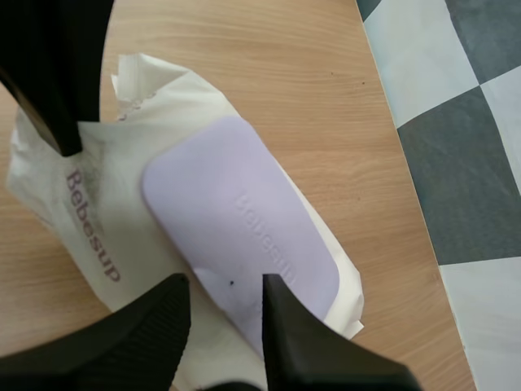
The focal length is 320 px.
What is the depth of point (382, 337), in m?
0.264
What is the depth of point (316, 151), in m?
0.289
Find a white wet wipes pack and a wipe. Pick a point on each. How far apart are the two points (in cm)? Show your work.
White wet wipes pack: at (131, 231), depth ≈ 10.9 cm
Wipe: at (124, 252), depth ≈ 11.2 cm
Difference in the image plane ≈ 0.9 cm
Depth difference = 11.2 − 10.9 = 0.3 cm
Distance = √(difference in the image plane² + depth difference²) = √(0.9² + 0.3²) = 0.9 cm
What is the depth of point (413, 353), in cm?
27.4
